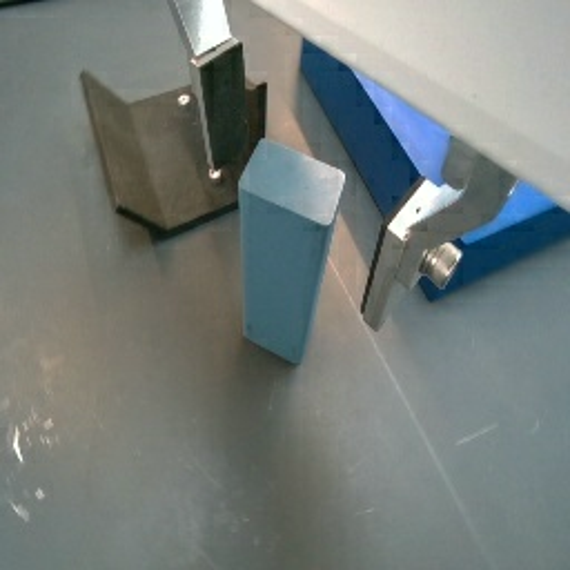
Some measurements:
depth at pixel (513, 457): 202 mm.
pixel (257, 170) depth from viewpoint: 146 mm.
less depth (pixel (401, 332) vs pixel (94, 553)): Pixel (94, 553).
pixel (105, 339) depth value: 217 mm.
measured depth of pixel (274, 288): 176 mm.
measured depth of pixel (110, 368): 209 mm.
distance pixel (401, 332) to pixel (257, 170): 140 mm.
